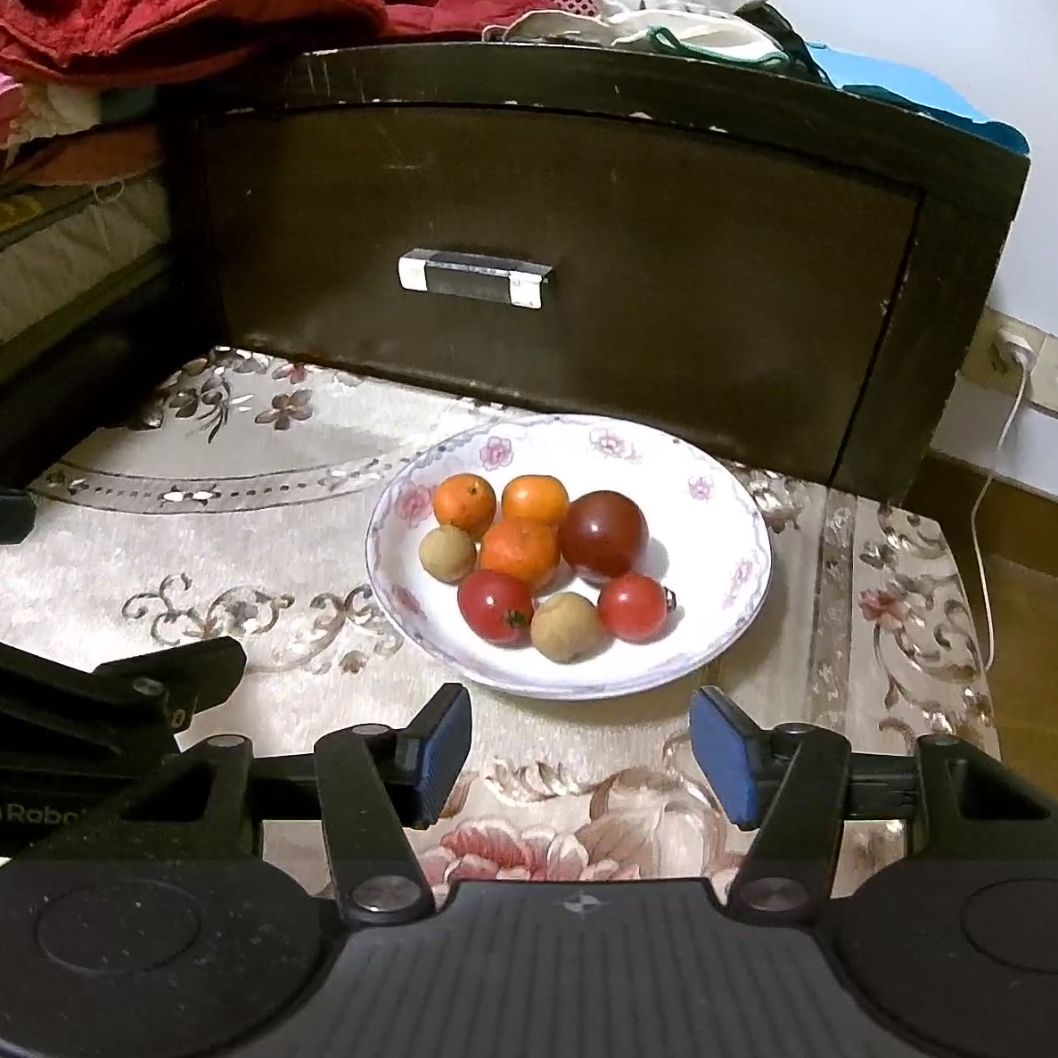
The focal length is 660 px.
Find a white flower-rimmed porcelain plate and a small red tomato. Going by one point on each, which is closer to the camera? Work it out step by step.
White flower-rimmed porcelain plate: at (707, 553), depth ≈ 30.9 cm
Small red tomato: at (633, 605), depth ≈ 26.6 cm
Depths: 26.6 < 30.9
Closer: small red tomato
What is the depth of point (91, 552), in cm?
29.3
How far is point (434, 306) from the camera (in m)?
0.378
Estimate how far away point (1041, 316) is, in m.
0.573
